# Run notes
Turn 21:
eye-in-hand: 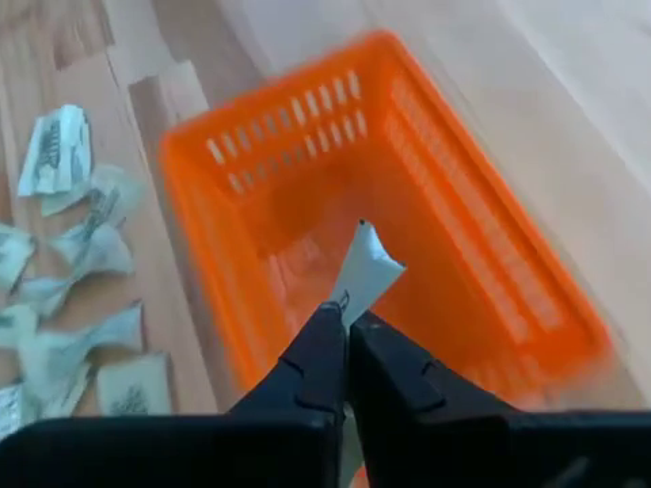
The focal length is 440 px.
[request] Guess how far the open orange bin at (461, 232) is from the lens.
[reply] around 21.2 centimetres
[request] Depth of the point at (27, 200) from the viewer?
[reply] around 27.0 centimetres
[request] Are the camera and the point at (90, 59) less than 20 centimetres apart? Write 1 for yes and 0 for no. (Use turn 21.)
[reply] 0
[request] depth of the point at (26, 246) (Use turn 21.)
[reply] around 25.2 centimetres
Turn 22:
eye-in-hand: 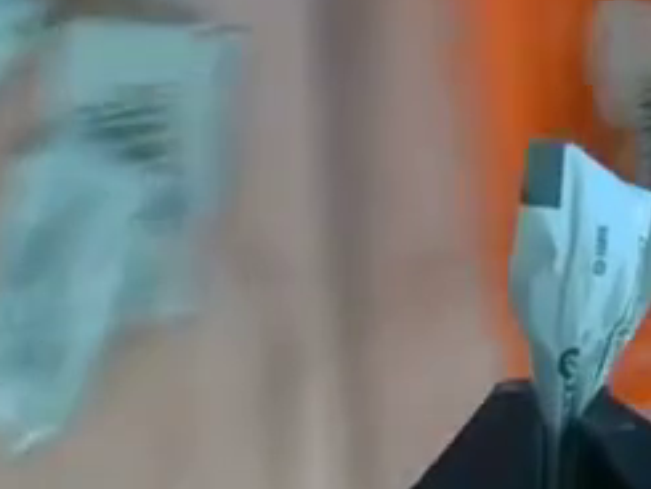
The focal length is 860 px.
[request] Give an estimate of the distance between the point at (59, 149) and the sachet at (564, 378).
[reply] around 14.0 centimetres
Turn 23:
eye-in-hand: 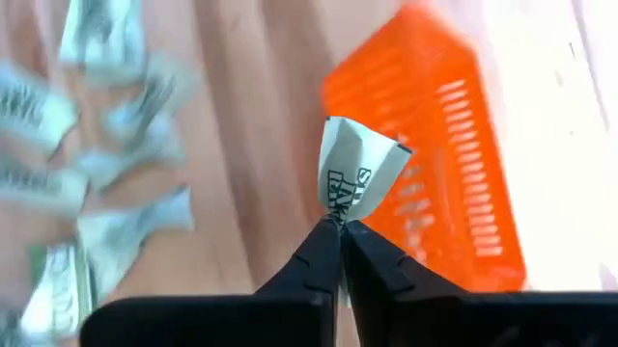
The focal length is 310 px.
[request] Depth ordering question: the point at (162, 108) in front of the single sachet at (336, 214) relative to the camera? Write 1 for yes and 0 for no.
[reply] 0
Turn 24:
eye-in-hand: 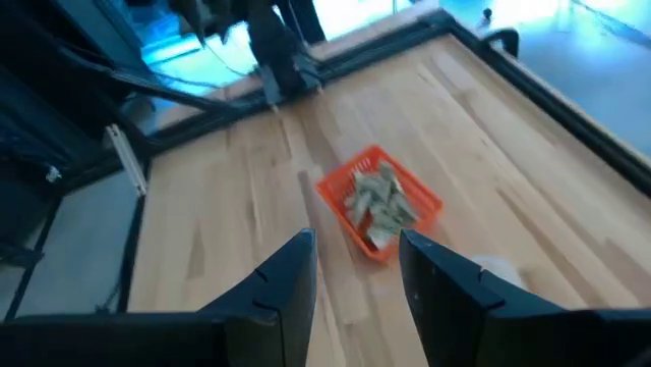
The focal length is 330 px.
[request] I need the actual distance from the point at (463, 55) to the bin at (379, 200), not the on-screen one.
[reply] around 41.9 centimetres
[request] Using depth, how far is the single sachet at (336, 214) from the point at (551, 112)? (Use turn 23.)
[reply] around 27.0 centimetres
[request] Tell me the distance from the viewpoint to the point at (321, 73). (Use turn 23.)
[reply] around 22.8 centimetres
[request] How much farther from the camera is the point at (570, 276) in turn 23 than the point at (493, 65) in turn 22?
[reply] 6.3 centimetres
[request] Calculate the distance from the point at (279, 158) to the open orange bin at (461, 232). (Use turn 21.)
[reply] around 9.5 centimetres
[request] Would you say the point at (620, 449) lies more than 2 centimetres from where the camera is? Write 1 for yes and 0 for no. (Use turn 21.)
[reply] 1
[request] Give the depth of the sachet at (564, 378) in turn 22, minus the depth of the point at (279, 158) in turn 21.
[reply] -12.7 centimetres
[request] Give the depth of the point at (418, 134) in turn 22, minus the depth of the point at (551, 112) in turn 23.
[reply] -7.7 centimetres
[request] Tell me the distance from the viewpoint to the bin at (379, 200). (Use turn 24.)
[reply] around 48.1 centimetres
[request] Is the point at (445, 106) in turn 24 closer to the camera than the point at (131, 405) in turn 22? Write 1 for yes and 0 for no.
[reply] 0
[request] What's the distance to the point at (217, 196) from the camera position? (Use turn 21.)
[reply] around 21.9 centimetres
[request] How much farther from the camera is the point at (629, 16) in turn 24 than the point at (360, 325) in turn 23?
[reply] 195.4 centimetres
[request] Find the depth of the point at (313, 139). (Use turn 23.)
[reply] around 22.0 centimetres
